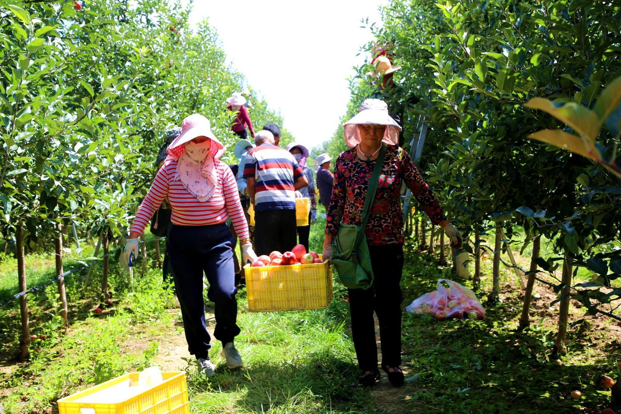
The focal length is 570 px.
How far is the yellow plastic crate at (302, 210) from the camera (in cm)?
737.5
